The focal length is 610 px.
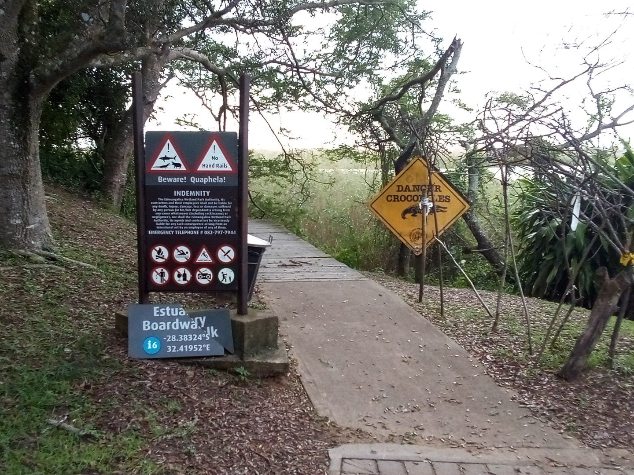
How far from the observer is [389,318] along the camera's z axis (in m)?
6.41

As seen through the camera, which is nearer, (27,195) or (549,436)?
(549,436)

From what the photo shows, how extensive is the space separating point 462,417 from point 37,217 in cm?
457

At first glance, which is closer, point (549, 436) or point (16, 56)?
point (549, 436)

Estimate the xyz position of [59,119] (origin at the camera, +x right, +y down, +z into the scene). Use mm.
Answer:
(-4365, -2005, 10206)

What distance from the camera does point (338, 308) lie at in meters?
6.58

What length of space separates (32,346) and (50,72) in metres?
2.83

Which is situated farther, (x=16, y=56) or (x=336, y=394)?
(x=16, y=56)

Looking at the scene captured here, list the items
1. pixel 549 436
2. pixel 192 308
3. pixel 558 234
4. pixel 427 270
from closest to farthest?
1. pixel 549 436
2. pixel 192 308
3. pixel 558 234
4. pixel 427 270

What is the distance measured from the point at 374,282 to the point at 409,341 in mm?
2178

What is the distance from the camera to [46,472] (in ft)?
10.5

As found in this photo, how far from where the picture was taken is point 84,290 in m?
5.67

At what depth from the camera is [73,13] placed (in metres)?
7.87

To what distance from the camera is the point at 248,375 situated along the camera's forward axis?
453cm

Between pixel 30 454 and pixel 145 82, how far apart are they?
7.64m

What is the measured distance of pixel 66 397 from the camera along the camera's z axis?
151 inches

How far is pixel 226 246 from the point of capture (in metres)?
4.69

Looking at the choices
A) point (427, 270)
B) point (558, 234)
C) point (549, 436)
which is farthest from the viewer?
point (427, 270)

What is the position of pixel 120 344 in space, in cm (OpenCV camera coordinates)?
(-151, 82, 464)

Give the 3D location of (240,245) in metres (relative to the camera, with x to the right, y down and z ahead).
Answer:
(-0.59, 0.06, 4.70)

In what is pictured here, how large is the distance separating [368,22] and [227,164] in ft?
21.9

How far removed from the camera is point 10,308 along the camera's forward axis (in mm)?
4849

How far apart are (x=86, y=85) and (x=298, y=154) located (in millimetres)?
4494
